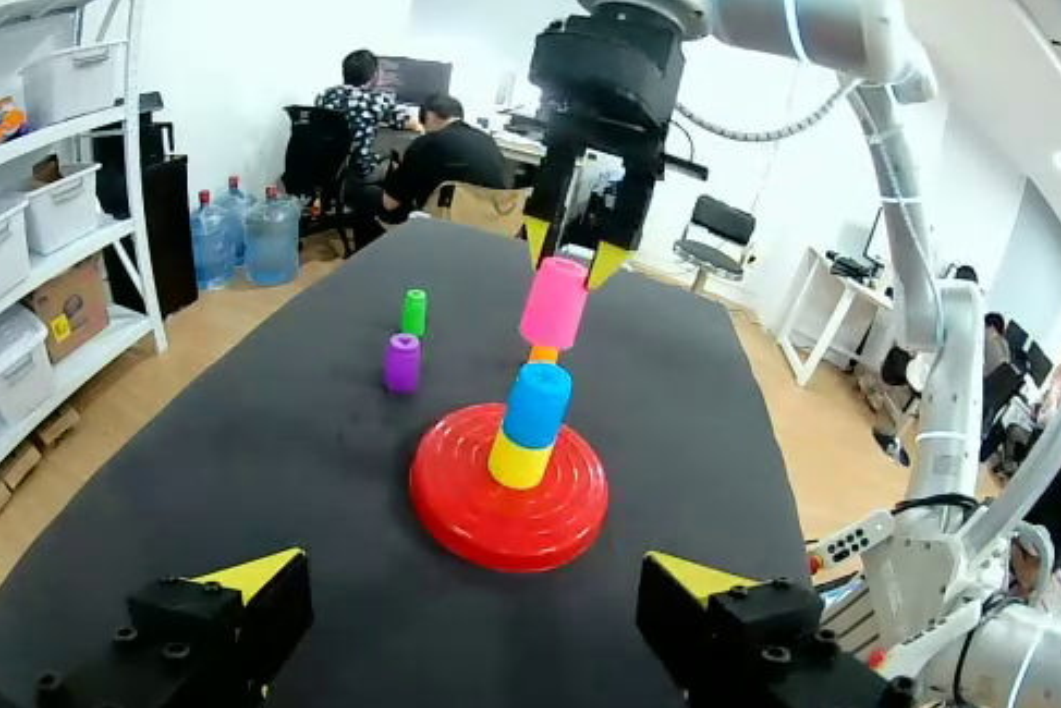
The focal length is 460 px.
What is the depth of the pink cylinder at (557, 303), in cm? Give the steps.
Actual size ~ 3.8 cm
Endpoints: (527, 296), (582, 310)
Apparent size = sqrt((582 - 527)**2 + (310 - 296)**2) = 57 px
Distance = focal length * actual size / apparent size = 460 * 3.8 / 57 = 30.7 cm
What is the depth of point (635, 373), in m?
0.593
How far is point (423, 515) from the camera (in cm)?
34.7
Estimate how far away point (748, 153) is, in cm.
219.5
